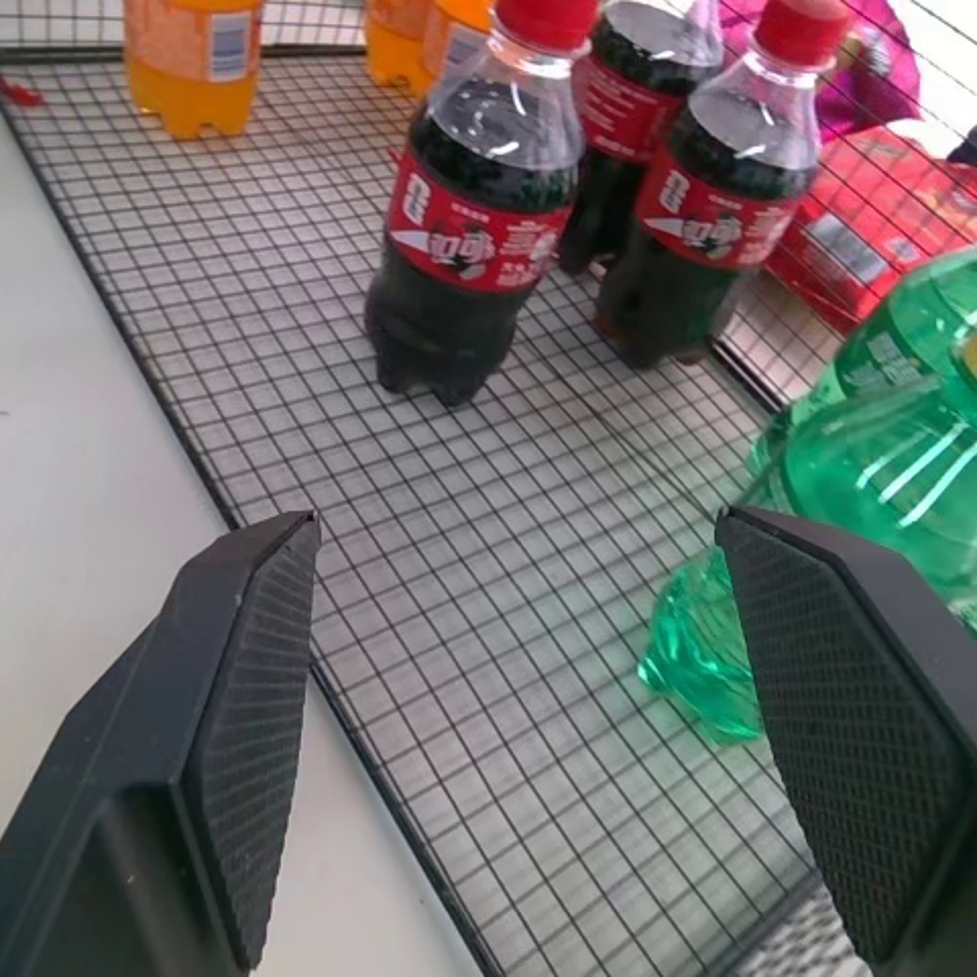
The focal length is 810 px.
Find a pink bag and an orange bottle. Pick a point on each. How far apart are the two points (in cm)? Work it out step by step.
Pink bag: at (870, 92), depth: about 43.7 cm
Orange bottle: at (192, 49), depth: about 35.7 cm
Offset in the image plane: about 34.6 cm
Depth offset = 43.7 - 35.7 = 8.0 cm
Straight-line distance = sqrt(offset in the image plane^2 + depth offset^2) = sqrt(34.6^2 + 8.0^2) = 35.5 cm
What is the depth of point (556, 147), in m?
0.260
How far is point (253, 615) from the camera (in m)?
0.076
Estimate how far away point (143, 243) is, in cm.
34.5
